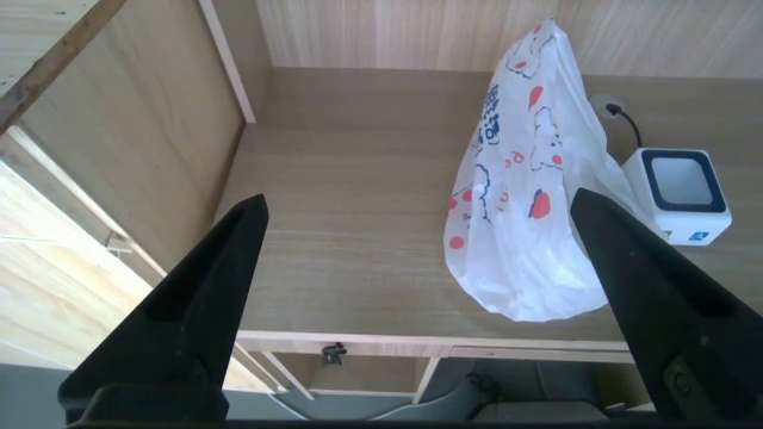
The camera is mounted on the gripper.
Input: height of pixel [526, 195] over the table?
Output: ~11.8 centimetres
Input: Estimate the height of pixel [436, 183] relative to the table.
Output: ~0.0 centimetres
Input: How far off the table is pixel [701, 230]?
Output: ~3.2 centimetres
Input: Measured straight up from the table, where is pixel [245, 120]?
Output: ~0.0 centimetres
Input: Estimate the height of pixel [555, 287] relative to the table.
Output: ~7.8 centimetres
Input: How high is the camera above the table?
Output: ~41.2 centimetres
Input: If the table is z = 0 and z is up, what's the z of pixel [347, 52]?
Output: ~3.3 centimetres
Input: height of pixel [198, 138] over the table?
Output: ~6.8 centimetres
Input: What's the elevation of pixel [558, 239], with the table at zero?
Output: ~12.2 centimetres
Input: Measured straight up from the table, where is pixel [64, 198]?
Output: ~16.6 centimetres
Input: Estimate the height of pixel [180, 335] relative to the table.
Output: ~33.5 centimetres
